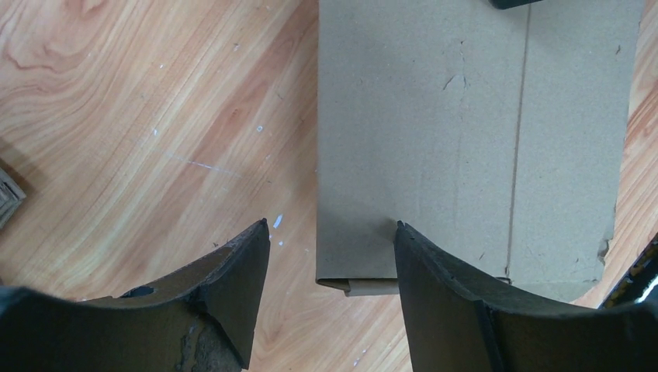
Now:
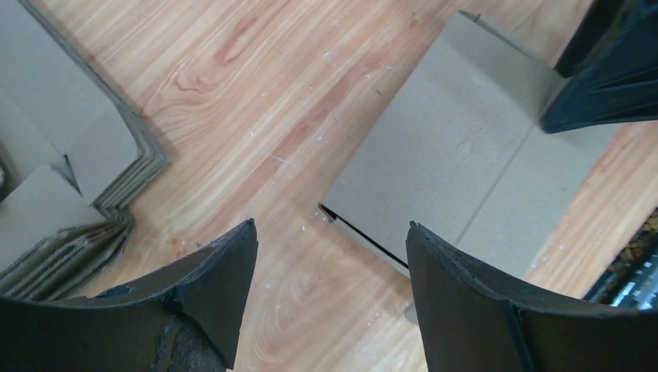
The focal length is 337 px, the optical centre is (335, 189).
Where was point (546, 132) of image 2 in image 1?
moved
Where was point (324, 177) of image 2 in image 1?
[274, 185]
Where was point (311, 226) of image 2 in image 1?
hidden
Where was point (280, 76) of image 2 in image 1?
[184, 32]
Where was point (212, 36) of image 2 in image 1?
out of view
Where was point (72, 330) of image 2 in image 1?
on the gripper
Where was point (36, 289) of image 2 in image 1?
out of view
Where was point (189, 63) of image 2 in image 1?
[21, 19]
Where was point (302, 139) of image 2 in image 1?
[234, 133]
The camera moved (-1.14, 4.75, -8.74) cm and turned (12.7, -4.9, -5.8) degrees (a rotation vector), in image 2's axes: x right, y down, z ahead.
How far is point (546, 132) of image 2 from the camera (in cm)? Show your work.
Same point in image 1: it moved, so can't triangulate
Estimated depth ≈ 22.6 cm
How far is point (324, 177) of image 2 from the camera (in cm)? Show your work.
Same point in image 1: (274, 185)
Lens distortion: small
Corrected for the turn = (274, 185) rotated by (-12.7, 4.9, 5.8) degrees = (299, 255)
Shift in y = 255 - 177 = 78 px
Pixels from centre = 255 - 189 = 66 px
Depth = (focal length × move down - pixels from centre × move ahead) / shift = (337 × 4.75 - 66 × (-8.74)) / 78 = (1600.75 - (-576.84)) / 78 = 2177.59 / 78 = 27.9 cm
